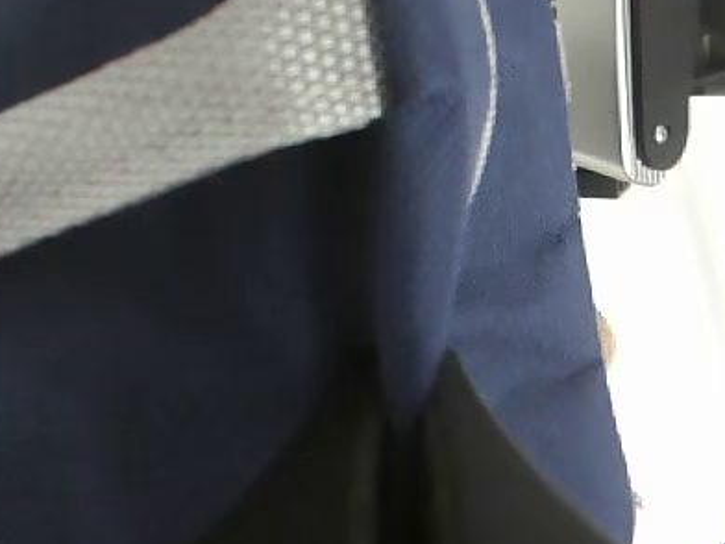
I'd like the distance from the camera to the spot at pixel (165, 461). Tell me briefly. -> Close to 5.0 in.
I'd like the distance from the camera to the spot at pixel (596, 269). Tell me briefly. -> Close to 19.4 in.
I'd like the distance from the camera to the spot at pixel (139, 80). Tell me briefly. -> Close to 4.0 in.
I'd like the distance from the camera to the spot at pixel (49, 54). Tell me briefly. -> Close to 4.5 in.
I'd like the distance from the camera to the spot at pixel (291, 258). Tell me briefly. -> Close to 4.6 in.
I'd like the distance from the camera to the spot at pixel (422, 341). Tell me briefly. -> Close to 4.2 in.
